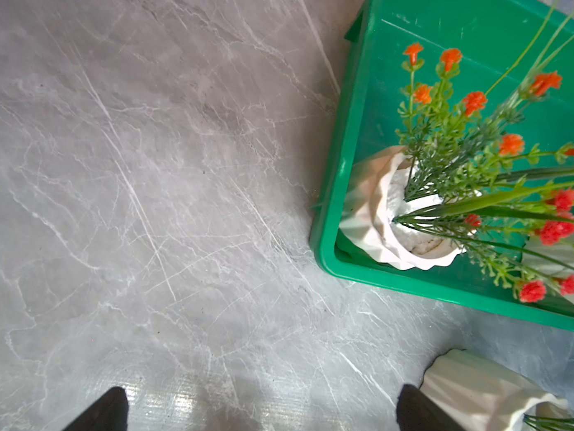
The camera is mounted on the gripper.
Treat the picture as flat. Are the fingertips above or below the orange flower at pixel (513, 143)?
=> The fingertips appear below the orange flower at pixel (513, 143) in the picture.
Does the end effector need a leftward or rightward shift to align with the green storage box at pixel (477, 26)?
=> Right, as far as I can tell.
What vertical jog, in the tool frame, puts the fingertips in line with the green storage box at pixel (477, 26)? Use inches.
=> Move 5 inches up.
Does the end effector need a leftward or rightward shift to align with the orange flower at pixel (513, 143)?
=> Right, as far as I can tell.
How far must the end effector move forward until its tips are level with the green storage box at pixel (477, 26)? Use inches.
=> 10 inches ahead.
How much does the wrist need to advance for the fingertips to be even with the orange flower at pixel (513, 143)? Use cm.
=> About 6 centimeters along the axis.
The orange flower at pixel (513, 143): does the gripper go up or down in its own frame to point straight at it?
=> It's up in the gripper's frame.
